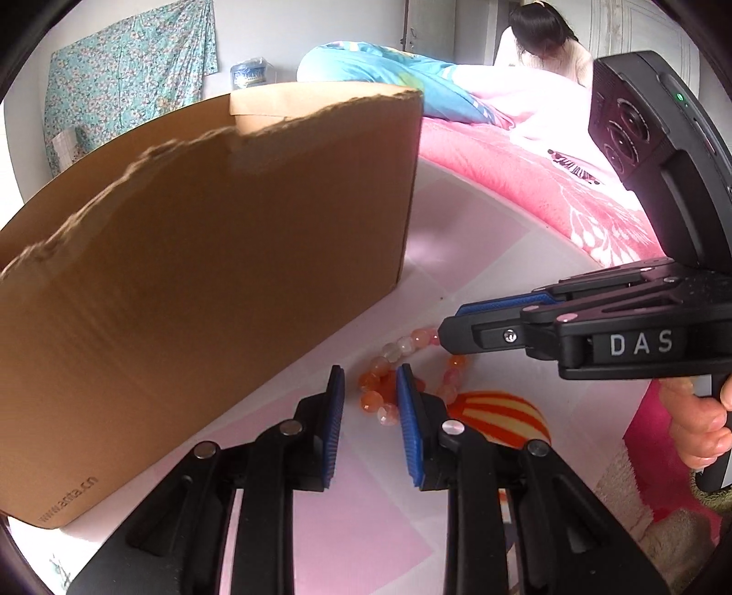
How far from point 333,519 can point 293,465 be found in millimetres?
44

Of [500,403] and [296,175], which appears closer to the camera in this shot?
[296,175]

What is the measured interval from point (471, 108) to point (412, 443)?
546 mm

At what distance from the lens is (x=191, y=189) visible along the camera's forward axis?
5.1 cm

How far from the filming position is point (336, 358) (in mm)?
131

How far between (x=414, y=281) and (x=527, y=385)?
8.7 cm

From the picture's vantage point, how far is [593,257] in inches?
7.14

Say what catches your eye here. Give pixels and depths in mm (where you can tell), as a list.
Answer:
- person (543, 41)
- bead bracelet (386, 354)
- torn cardboard box (206, 275): 69 mm

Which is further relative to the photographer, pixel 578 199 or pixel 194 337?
pixel 578 199

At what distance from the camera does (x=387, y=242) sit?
126 millimetres

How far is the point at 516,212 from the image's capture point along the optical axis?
0.210 metres

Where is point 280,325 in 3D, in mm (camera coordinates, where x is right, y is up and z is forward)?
(-33, -7, 106)

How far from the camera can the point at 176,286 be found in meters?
0.063

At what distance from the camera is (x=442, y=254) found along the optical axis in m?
0.179

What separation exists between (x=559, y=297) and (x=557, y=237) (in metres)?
0.108

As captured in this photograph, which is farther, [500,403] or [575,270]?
[575,270]

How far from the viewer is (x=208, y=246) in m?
0.064

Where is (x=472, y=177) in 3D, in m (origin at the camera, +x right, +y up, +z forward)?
(0.115, 0.140, 0.263)
